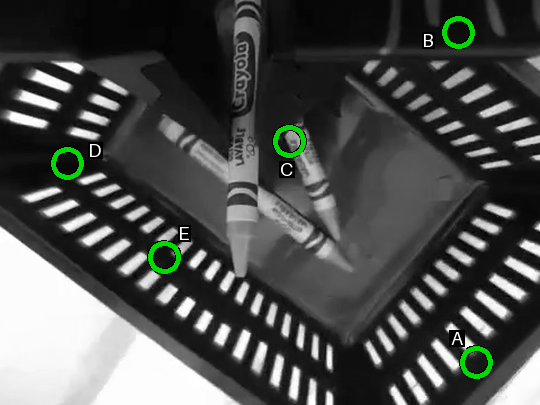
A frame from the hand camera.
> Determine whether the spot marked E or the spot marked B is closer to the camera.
The spot marked B is nearer the lens.
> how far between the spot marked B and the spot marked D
Somewhere around 127 mm.
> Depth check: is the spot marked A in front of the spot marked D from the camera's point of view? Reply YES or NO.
YES
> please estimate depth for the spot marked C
The spot marked C sits about 134 mm away.
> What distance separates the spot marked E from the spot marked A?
Best guess: 99 mm.
